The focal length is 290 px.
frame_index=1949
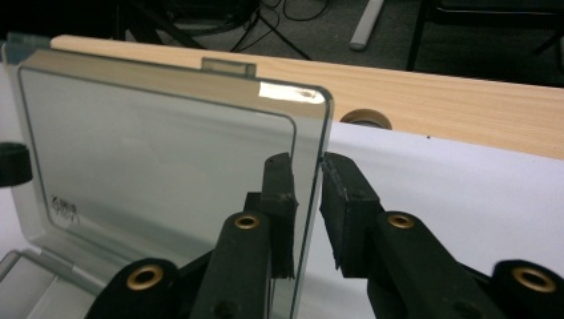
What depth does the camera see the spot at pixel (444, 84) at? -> About 11.3 in.
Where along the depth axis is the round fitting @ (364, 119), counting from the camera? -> Its depth is about 11.1 in.
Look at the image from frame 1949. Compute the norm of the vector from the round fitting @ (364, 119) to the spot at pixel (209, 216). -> Straight line: 7.2 in.
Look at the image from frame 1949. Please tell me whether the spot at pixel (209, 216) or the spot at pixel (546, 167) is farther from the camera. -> The spot at pixel (546, 167) lies farther out.
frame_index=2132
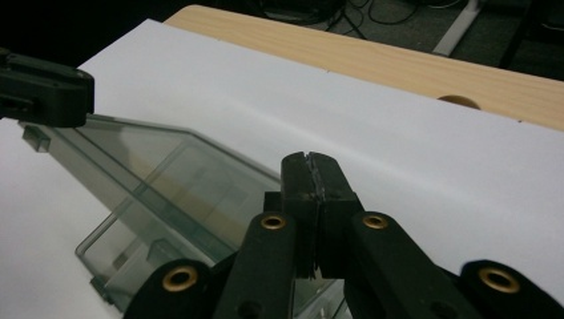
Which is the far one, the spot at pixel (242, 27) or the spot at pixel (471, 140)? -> The spot at pixel (242, 27), I'd say.
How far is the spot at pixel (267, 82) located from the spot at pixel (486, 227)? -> Around 11.0 in.
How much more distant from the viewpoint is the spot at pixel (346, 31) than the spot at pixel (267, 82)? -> My estimate is 44.9 in.
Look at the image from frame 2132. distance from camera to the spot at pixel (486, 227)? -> It's 8.6 in away.
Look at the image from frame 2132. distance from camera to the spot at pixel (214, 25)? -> 20.8 in or so.
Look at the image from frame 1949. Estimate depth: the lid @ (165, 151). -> 6.9 in from the camera.
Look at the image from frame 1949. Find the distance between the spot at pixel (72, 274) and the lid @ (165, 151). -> The distance is about 4.0 in.
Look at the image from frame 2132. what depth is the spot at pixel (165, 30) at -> Looks like 20.2 in.
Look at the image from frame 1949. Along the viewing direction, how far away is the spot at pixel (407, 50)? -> Roughly 48.1 in.
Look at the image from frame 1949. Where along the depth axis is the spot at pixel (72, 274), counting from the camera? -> The depth is 7.2 in.
